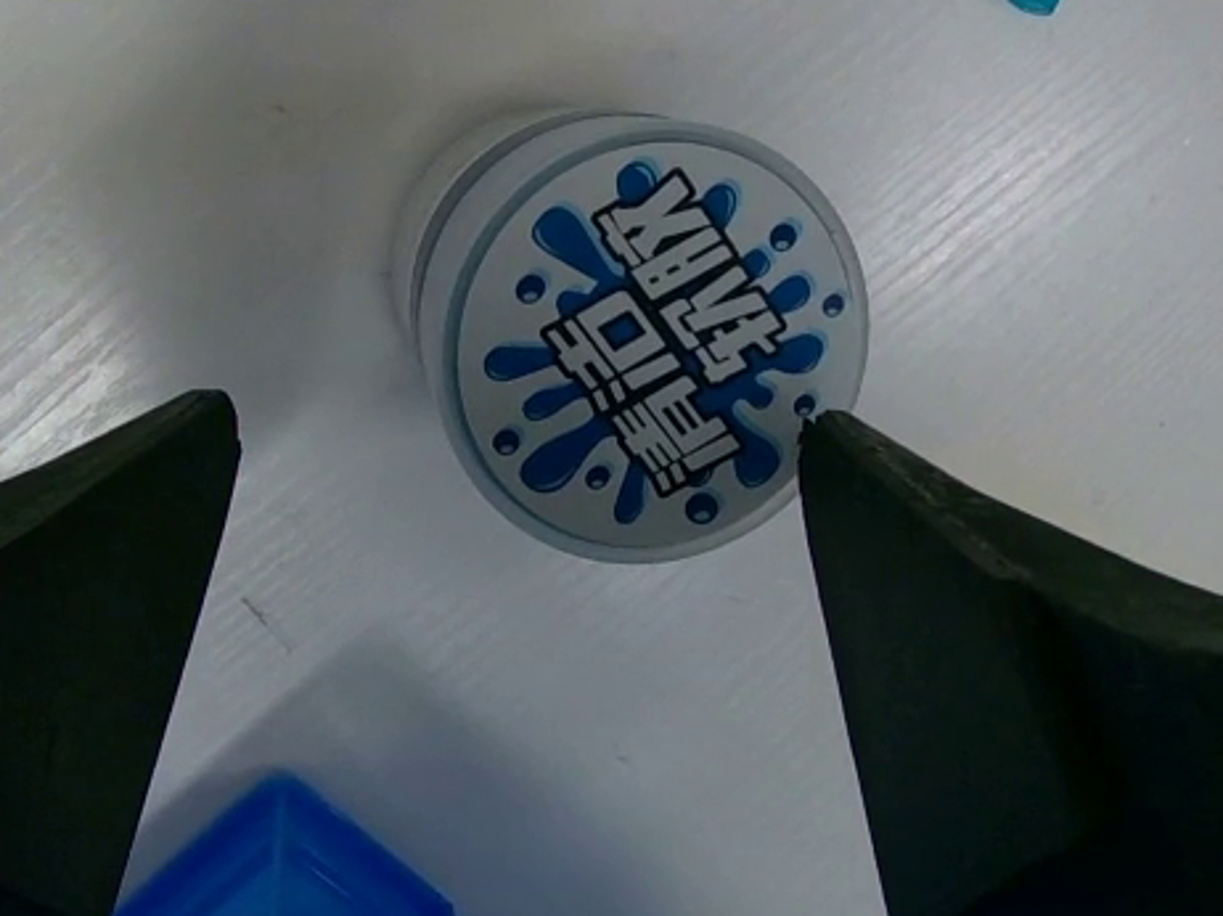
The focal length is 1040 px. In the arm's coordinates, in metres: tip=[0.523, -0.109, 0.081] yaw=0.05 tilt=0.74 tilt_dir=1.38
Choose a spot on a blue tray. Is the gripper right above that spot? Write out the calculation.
Blue tray: at (284, 867)
Spot straight below the gripper: (511, 425)
Error right in the picture ≈ -0.037 m
Error up in the picture ≈ -0.097 m
Picture right, in the arm's axes = (cos(yaw), sin(yaw)) = (cos(0.05), sin(0.05)) = (0.999, 0.050)
Picture up, in the arm's axes = (-sin(yaw), cos(yaw)) = (-0.050, 0.999)
Move = error right · picture right + error up · picture up = -0.037 · (0.999, 0.050) + (-0.097) · (-0.050, 0.999) = (-0.032, -0.099) m
Goal = tip + move = (0.523, -0.109) + (-0.032, -0.099) = (0.491, -0.208) m
Distance to move = √((-0.032)² + (-0.099)²) = 0.104 m
Lined up (within 0.02 m)? 0.104 ≥ 0.02, so no
